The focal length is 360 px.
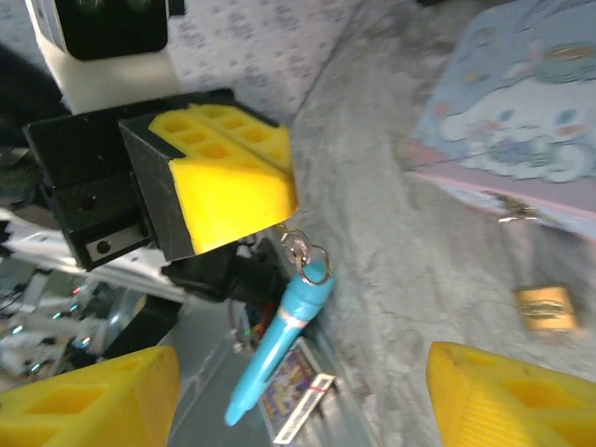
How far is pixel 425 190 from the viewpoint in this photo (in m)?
0.35

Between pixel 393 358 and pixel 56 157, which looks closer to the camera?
pixel 56 157

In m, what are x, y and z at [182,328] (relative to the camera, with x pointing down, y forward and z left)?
(0.229, 0.796, 0.257)

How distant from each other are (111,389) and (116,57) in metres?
0.13

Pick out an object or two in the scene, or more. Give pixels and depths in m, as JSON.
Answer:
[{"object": "pastel tin", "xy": [521, 121], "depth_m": 0.204}, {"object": "key", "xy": [296, 244], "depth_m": 0.130}, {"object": "brass padlock", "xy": [544, 308], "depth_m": 0.212}]

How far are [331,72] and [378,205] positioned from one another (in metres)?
0.35

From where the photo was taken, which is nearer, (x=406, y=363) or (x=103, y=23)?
(x=103, y=23)

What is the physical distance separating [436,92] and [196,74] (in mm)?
513

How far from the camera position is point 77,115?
5.39 inches

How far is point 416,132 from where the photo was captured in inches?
10.85

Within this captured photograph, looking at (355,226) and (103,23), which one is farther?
(355,226)

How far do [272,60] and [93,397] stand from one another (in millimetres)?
706

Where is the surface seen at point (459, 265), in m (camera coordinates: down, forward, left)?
(0.034, 0.290, -0.128)

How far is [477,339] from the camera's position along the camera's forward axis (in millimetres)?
256

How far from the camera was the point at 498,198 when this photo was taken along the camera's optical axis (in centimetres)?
21.8

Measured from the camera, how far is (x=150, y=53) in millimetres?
153

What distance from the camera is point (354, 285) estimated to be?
388 millimetres

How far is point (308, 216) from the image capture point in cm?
52.3
